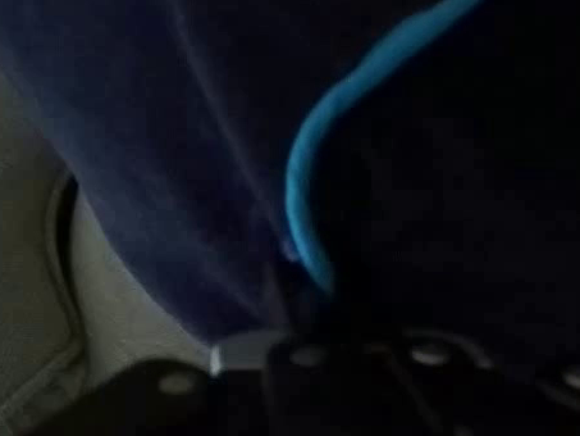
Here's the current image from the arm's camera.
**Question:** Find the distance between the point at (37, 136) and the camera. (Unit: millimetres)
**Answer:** About 642 mm

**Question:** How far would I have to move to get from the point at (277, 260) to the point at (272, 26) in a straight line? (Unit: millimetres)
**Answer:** About 40 mm

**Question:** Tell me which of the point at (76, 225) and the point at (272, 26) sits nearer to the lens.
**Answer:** The point at (272, 26)

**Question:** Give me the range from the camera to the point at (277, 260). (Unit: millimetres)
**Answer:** About 154 mm

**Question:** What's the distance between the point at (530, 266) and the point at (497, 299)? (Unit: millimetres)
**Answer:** About 8 mm

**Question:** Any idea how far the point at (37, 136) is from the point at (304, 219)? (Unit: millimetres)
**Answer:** About 533 mm

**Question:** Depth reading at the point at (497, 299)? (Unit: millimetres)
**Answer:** About 156 mm

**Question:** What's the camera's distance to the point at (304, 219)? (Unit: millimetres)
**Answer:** About 144 mm

